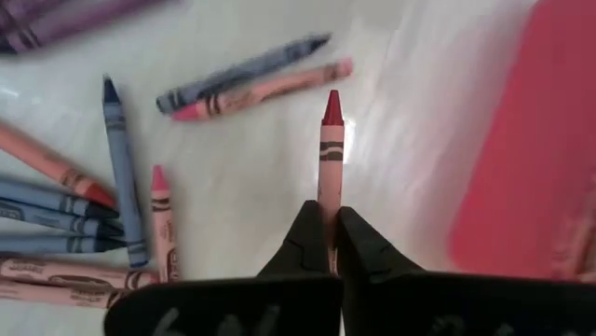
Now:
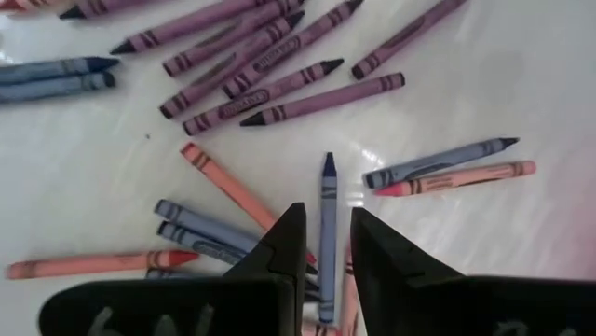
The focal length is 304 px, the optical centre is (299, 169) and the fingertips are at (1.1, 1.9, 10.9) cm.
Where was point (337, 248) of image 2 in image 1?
[138, 186]
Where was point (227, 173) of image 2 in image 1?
out of view
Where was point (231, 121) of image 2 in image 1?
out of view
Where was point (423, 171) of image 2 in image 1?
[219, 86]
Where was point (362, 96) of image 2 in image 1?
[134, 7]
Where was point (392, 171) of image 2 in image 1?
[181, 89]
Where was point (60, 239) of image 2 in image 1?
out of view
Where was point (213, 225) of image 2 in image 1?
out of view
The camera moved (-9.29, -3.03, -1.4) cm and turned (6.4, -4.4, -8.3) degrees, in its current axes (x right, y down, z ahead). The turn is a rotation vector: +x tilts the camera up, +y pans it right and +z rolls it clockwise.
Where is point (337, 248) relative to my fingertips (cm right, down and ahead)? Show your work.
In image 1: (138, 186)
Lens distortion: small
With the camera's turn undone = (138, 186) rotated by (-6.4, 4.4, 8.3) degrees = (162, 198)
Parallax in x = 162 - 337 = -175 px
Pixels from centre = 162 - 299 = -137 px
Depth = (focal length * move right - pixels from centre * move ahead) / parallax = (304 * (-9.29) - (-137) * (-1.4)) / (-175) = (-2824.16 - 191.8) / (-175) = -3015.96 / (-175) = 17.2 cm
Right of the camera = (x - centre x) * depth / focal length = (337 - 299) * 17.2 / 304 = 2.1 cm
Down from the camera = (y - centre y) * depth / focal length = (248 - 169) * 17.2 / 304 = 4.5 cm
Offset = (right, down, depth) - fingertips = (2.1, 4.5, 17.2) - (1.1, 1.9, 10.9) = (1.0, 2.6, 6.3) cm
If I closed now, would that point be between the fingertips? no
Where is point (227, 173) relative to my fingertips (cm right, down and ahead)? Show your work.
In image 1: out of view, so can't triangulate
Estimated depth: about 16.4 cm
Right of the camera = (x - centre x) * depth / focal length = (227 - 299) * 16.4 / 304 = -3.9 cm
Down from the camera = (y - centre y) * depth / focal length = (173 - 169) * 16.4 / 304 = 0.2 cm
Offset = (right, down, depth) - fingertips = (-3.9, 0.2, 16.4) - (1.1, 1.9, 10.9) = (-5.0, -1.7, 5.5) cm
If I closed now, would that point be between the fingertips? no
